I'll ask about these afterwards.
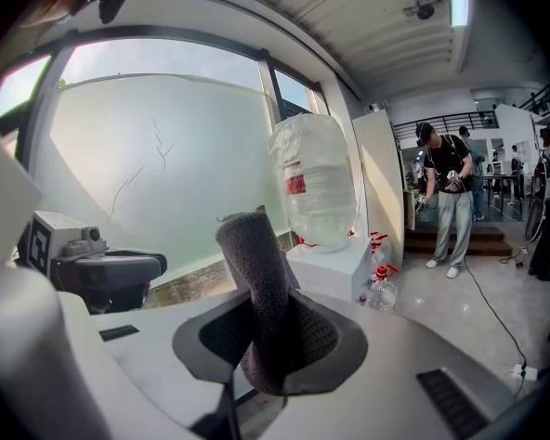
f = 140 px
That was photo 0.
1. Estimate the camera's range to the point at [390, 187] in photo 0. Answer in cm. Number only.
125.6
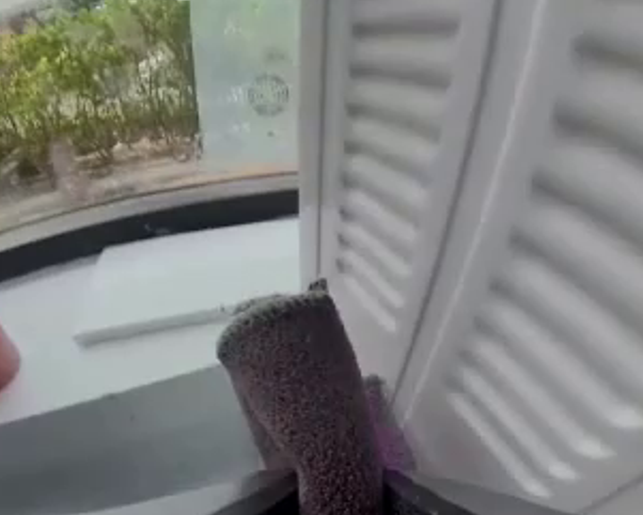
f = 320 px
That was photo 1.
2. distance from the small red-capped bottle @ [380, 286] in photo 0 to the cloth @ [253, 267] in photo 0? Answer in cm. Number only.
108.8
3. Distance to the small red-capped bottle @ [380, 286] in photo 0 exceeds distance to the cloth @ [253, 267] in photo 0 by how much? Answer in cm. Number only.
68.7
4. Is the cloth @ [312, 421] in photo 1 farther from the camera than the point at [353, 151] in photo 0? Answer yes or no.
No
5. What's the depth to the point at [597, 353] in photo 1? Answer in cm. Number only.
5.7
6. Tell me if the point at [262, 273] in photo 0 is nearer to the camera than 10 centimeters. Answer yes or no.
Yes
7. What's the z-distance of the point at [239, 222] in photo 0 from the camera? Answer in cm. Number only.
9.3
